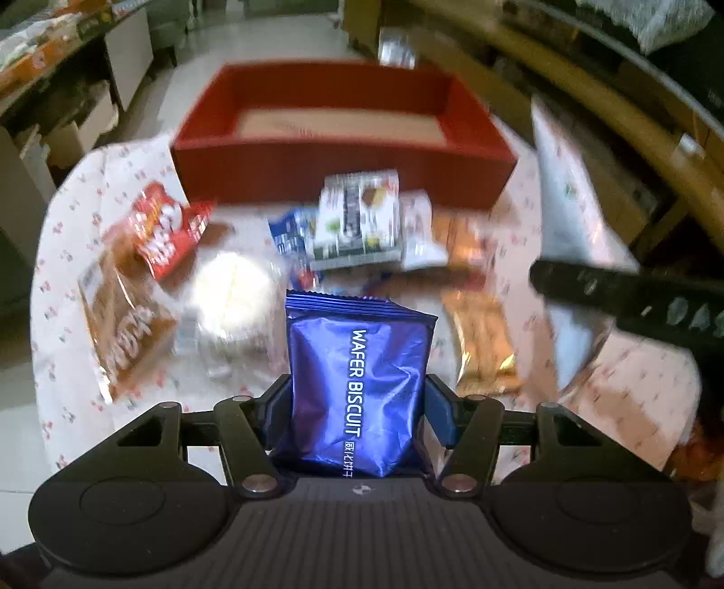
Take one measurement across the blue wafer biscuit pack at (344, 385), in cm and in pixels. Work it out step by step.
Actual size ≈ 5.2 cm
Opposite edges: (292, 381), (422, 392)
Size in the image = √((422 − 292)² + (392 − 381)²) = 130 px
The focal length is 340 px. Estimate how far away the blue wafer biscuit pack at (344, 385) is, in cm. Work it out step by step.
Distance from the camera = focal length × actual size / size in the image = 340 × 5.2 / 130 = 13.6 cm
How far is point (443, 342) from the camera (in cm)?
23.3
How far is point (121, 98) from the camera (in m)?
0.652
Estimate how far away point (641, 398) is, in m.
0.224
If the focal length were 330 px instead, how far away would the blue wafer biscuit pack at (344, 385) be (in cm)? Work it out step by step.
Distance from the camera = focal length × actual size / size in the image = 330 × 5.2 / 130 = 13.2 cm
